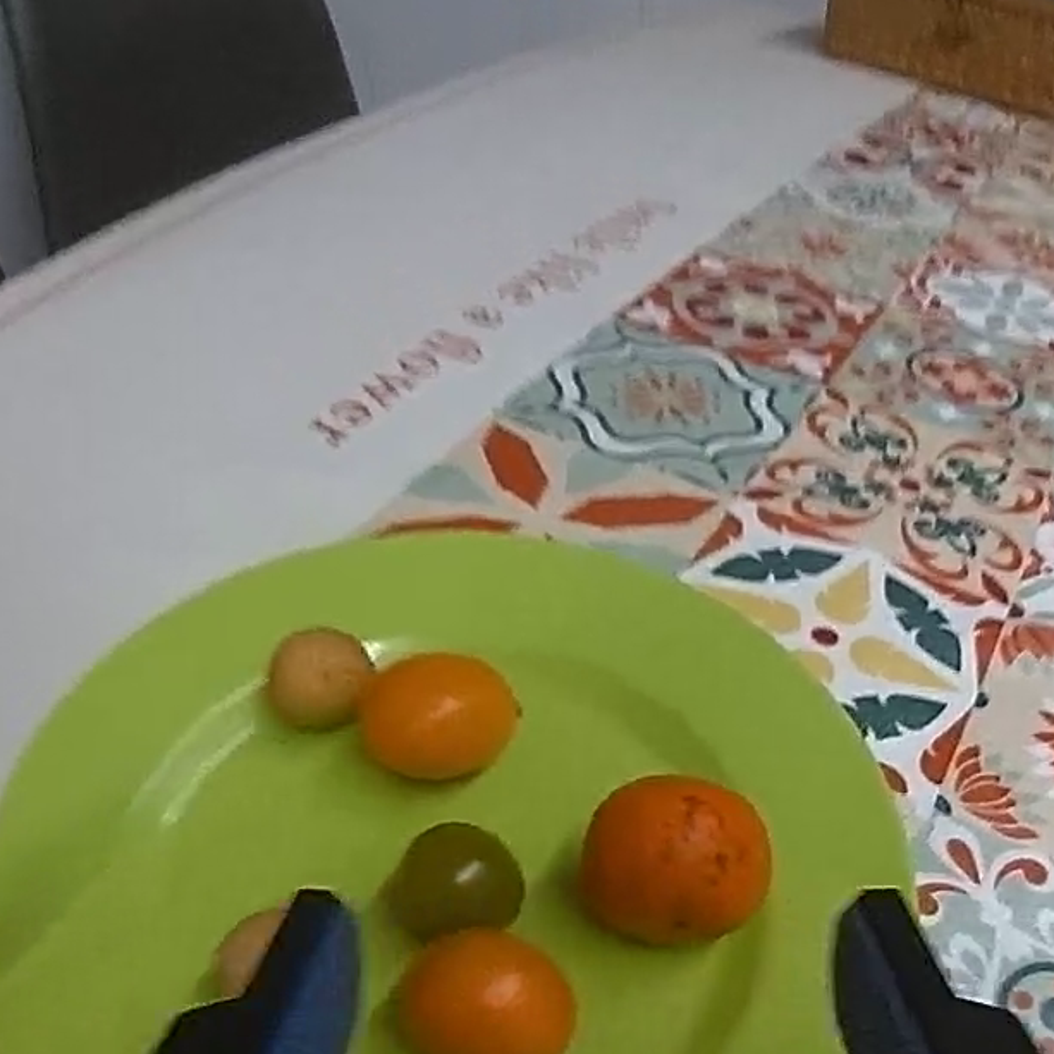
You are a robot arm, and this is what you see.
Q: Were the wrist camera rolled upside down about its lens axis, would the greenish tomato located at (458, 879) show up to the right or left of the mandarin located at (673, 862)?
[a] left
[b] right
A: [b]
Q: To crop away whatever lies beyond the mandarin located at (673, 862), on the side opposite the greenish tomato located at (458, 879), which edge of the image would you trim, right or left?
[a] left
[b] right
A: [b]
